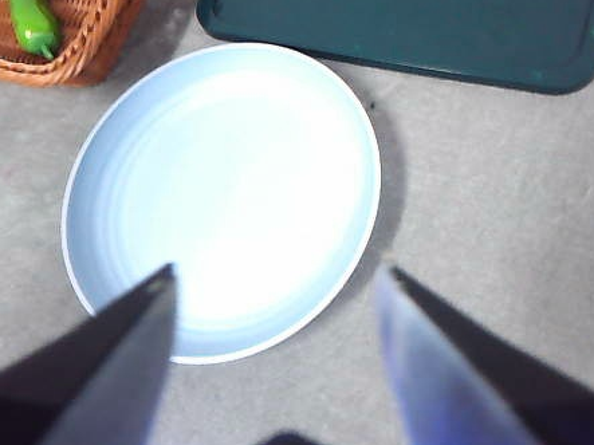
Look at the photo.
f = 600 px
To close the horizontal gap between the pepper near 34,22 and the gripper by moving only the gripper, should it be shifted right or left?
Left.
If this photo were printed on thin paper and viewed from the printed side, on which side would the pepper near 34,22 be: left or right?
Left.
